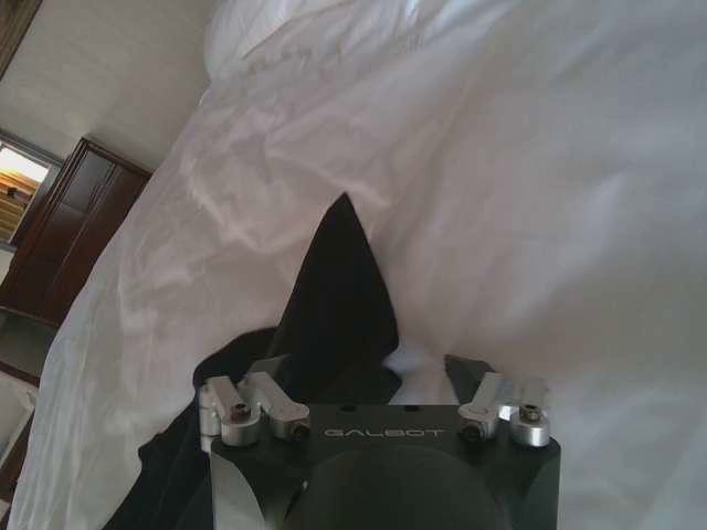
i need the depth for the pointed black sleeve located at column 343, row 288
10.7 in
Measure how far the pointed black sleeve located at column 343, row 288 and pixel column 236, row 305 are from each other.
7.5 in
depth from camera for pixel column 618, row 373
6.1 in
